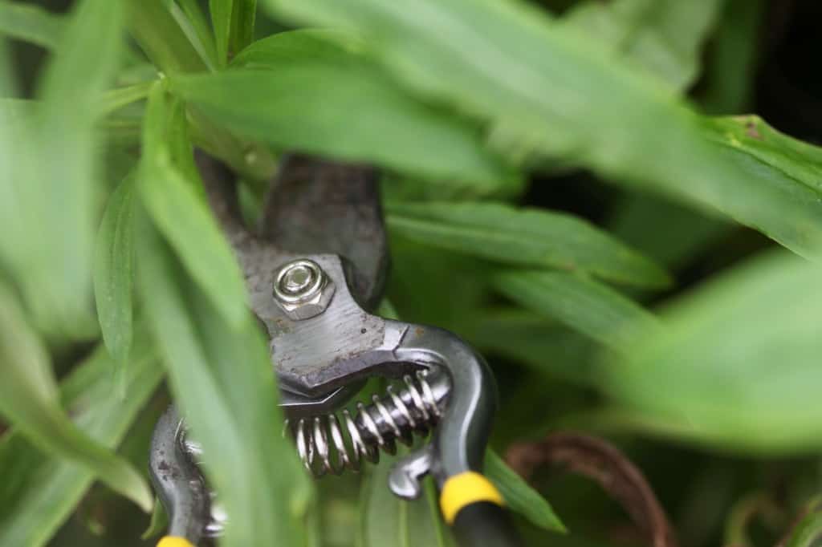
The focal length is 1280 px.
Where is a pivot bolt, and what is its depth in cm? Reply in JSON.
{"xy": [303, 289], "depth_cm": 31.8}
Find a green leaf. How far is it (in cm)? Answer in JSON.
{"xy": [339, 111], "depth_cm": 24.3}
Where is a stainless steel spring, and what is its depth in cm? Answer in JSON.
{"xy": [368, 428], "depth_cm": 29.5}
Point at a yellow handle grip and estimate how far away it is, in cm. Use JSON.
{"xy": [466, 493], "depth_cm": 27.8}
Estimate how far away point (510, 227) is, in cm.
36.6
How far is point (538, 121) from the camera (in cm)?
22.8
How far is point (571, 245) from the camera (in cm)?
36.3
